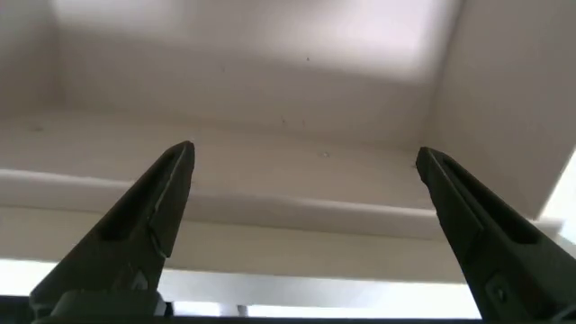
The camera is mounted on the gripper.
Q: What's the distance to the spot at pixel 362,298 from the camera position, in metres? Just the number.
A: 0.142
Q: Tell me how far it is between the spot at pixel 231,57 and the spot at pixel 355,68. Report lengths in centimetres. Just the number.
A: 10.8
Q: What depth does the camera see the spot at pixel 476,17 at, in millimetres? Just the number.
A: 229
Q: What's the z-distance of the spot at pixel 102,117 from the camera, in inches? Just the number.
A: 9.7
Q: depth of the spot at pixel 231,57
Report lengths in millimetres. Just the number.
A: 249
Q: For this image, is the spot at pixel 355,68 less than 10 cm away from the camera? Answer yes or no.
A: no
